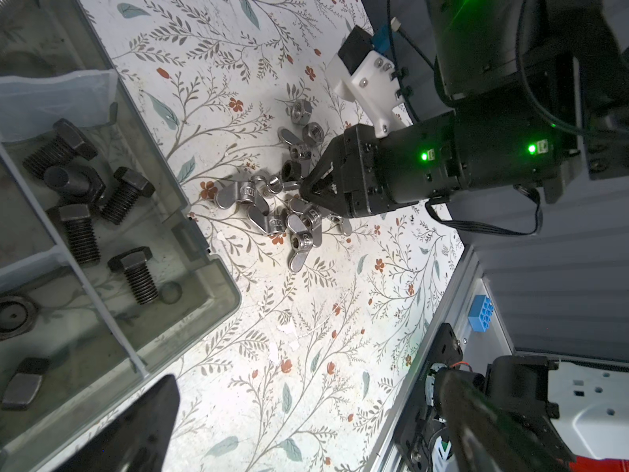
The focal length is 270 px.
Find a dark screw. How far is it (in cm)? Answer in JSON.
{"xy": [129, 262], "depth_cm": 16.6}
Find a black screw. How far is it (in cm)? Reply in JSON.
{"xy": [74, 213], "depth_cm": 15.4}
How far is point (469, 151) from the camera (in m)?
0.174
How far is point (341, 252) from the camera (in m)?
0.320
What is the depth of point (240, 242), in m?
0.242
